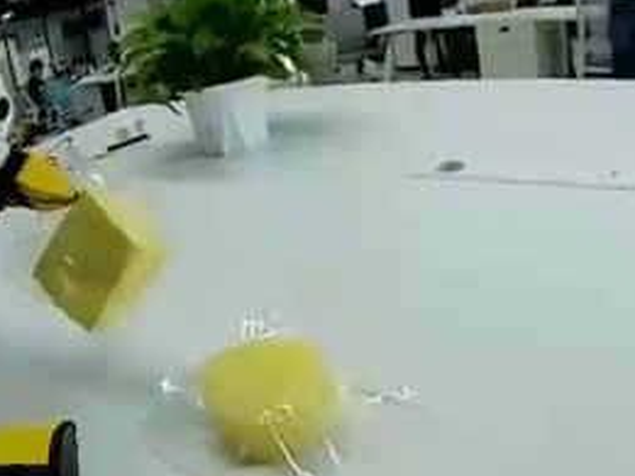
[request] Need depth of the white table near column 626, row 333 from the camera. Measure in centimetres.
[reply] Maybe 28.8 centimetres.
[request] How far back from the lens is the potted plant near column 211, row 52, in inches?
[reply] 32.2 inches from the camera.
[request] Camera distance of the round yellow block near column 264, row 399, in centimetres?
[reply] Roughly 26.6 centimetres.
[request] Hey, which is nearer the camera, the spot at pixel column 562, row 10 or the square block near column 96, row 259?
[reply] That's the square block near column 96, row 259.
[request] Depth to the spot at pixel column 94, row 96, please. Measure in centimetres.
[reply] 557.0 centimetres, roughly.
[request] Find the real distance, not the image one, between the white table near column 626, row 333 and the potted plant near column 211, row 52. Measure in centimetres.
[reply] Somewhere around 75.3 centimetres.
